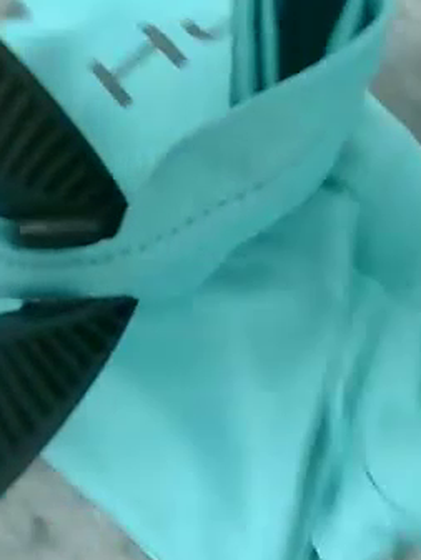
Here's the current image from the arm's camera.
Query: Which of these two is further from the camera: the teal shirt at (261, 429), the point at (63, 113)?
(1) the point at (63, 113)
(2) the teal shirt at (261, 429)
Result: 2
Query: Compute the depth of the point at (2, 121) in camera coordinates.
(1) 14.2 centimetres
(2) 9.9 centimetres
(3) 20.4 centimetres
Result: 2
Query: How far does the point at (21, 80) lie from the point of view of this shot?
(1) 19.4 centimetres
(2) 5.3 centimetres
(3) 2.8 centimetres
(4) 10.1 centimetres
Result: 4
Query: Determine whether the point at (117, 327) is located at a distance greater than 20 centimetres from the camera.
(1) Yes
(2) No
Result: 2
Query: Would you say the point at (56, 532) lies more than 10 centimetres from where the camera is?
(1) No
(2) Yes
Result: 2
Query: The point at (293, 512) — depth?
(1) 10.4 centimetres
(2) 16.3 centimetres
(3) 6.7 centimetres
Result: 2
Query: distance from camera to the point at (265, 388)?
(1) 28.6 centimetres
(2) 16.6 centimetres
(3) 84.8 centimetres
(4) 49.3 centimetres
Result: 2
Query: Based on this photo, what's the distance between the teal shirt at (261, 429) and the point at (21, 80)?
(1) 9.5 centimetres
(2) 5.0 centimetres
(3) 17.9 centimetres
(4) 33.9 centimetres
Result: 1
